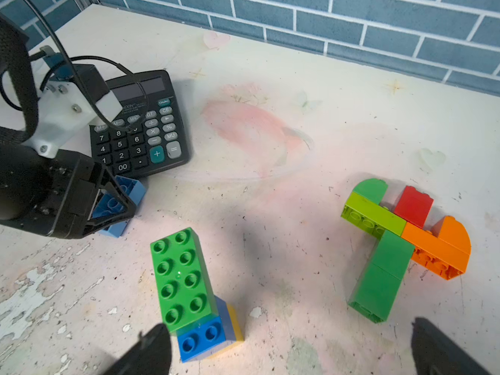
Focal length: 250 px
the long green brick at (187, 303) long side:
6.3 cm
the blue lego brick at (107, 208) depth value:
27.8 cm
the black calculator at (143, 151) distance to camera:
34.0 cm
